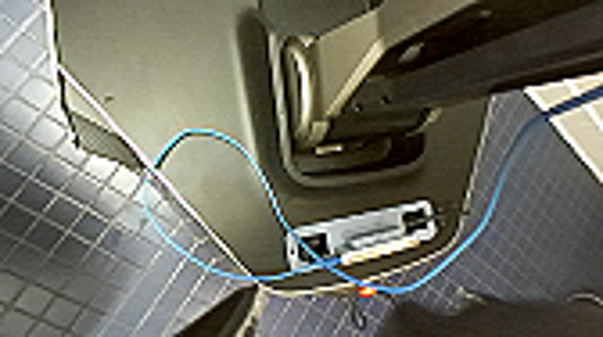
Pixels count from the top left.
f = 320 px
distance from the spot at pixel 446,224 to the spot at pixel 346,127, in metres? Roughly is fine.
About 0.25 metres.
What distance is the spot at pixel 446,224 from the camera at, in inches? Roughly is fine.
About 19 inches.
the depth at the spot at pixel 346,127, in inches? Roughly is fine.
About 14 inches.
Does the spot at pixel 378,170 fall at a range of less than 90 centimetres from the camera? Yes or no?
Yes.
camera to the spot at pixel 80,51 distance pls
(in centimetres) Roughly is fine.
About 34 centimetres.
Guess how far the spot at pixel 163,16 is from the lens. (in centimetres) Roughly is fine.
About 37 centimetres.
